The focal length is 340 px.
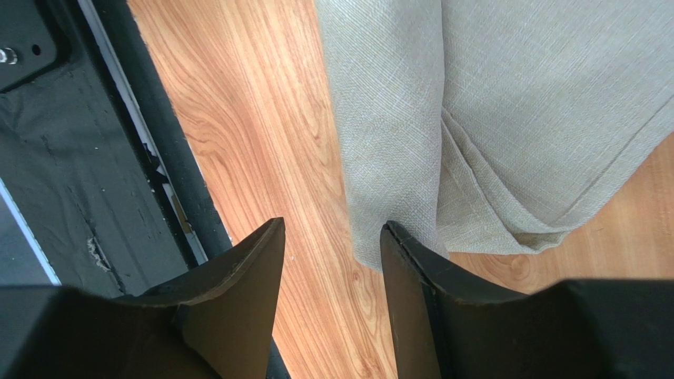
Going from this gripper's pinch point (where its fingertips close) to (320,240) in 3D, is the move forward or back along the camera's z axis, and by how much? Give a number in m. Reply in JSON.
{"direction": "forward", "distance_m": 0.059}

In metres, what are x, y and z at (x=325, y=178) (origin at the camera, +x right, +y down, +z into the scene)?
(-0.004, -0.006, 0.196)

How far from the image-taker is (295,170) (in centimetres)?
19.9

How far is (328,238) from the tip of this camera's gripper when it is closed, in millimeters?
59

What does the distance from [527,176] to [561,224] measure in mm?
29

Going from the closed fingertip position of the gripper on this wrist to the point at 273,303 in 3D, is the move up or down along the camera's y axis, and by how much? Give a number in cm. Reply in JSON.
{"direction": "down", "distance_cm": 2.5}

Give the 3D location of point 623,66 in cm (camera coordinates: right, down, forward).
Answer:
(12.8, -5.4, 14.8)

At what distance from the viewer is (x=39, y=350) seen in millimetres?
32

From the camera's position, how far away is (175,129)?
0.229 m

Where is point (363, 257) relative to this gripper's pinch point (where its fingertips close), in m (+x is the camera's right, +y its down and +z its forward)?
(0.016, 0.017, 0.019)

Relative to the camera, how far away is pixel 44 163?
0.237 meters

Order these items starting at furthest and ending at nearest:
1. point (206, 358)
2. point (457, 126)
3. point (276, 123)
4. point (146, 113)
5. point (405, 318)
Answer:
point (146, 113) > point (276, 123) > point (457, 126) > point (405, 318) > point (206, 358)

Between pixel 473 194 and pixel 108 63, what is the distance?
233 mm

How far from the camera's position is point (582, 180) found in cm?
16.5

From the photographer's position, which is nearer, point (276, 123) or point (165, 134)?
point (276, 123)

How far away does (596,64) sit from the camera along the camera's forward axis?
15.0 cm

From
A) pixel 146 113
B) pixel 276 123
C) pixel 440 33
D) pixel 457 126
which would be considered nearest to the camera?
pixel 440 33

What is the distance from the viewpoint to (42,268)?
267 mm

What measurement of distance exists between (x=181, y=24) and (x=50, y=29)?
0.084m

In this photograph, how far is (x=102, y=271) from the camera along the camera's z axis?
0.824ft

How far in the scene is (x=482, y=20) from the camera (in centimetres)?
15.5

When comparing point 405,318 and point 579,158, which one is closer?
point 405,318

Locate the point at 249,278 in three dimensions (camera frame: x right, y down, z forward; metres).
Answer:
(-0.023, 0.025, 0.092)

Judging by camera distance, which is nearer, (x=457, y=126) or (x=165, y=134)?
(x=457, y=126)

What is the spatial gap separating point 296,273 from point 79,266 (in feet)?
0.565

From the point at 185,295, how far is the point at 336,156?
5.18 inches

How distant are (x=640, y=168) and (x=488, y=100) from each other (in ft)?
0.252
